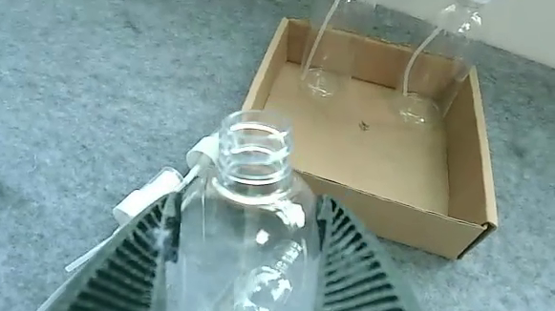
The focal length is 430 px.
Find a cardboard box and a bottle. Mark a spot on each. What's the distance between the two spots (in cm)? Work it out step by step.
Cardboard box: at (417, 181), depth: about 29.9 cm
Bottle: at (343, 5), depth: about 29.8 cm
Offset in the image plane: about 13.3 cm
Depth offset = 29.9 - 29.8 = 0.1 cm
Total distance = sqrt(offset in the image plane^2 + depth offset^2) = sqrt(13.3^2 + 0.1^2) = 13.3 cm
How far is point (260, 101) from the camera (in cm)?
30.5
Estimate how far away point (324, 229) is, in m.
0.110
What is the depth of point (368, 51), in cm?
34.8
